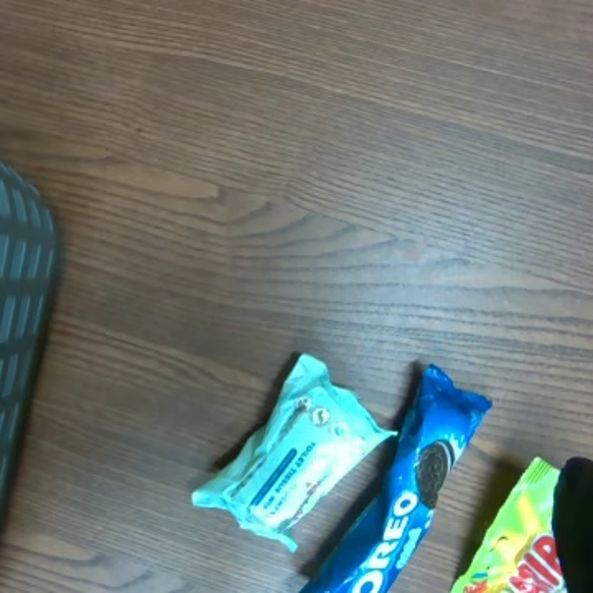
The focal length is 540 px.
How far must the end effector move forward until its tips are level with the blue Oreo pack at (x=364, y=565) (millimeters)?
About 161 mm.
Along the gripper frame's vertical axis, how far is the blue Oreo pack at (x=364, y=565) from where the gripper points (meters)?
You'd move 0.233 m down.
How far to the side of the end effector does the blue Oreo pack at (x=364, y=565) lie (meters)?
Looks like 0.064 m right.
